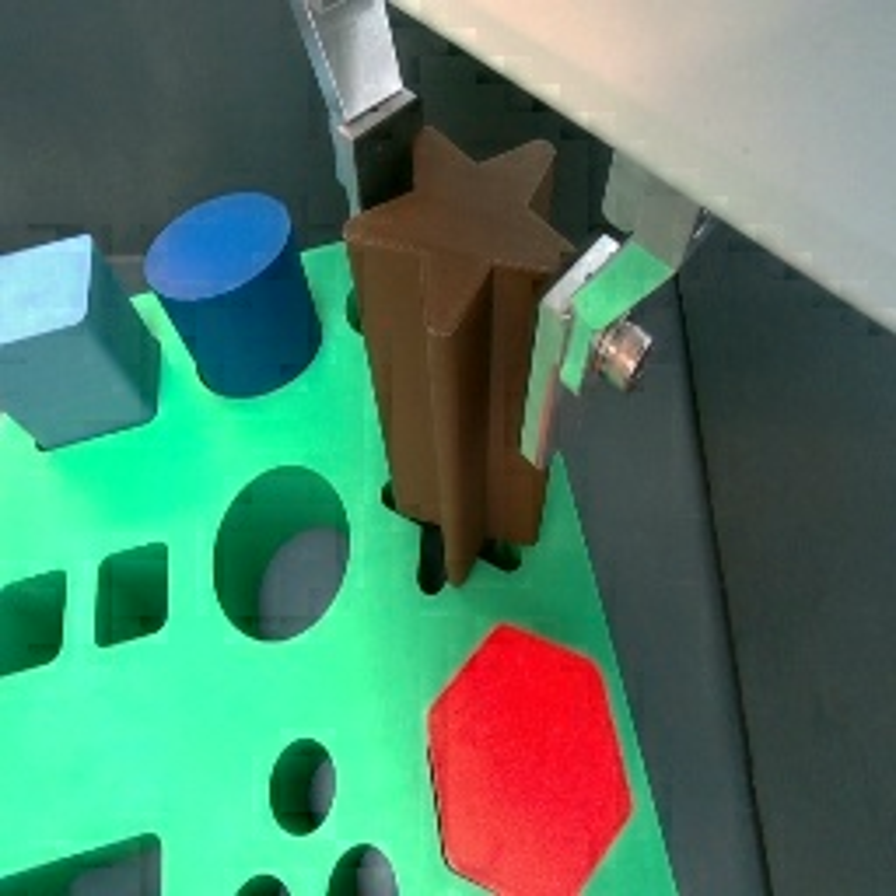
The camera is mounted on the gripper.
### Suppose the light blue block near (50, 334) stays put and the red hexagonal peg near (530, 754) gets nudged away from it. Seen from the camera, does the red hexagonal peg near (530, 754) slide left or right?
Right.

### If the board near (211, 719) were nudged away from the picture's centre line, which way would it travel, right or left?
Left.

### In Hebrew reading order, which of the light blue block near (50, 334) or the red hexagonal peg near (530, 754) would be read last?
The light blue block.

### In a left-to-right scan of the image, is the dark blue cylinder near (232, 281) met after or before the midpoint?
Before.

